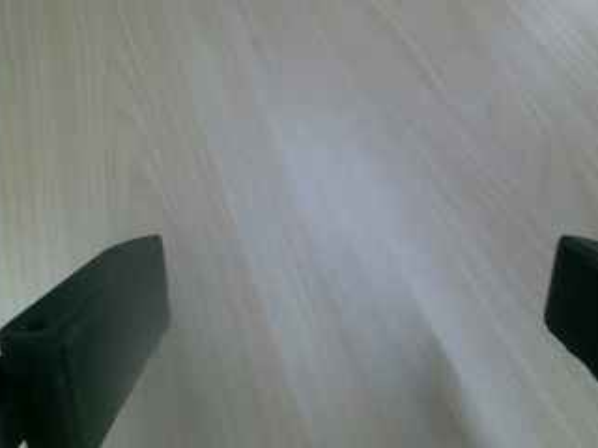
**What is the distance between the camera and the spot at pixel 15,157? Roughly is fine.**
207 millimetres.

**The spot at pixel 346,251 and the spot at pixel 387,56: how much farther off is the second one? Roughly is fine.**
43 millimetres.

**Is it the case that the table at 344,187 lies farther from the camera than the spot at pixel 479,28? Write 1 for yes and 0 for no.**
0

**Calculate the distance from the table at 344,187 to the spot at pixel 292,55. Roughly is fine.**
87 millimetres.

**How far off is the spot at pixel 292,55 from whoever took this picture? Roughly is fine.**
220 millimetres.

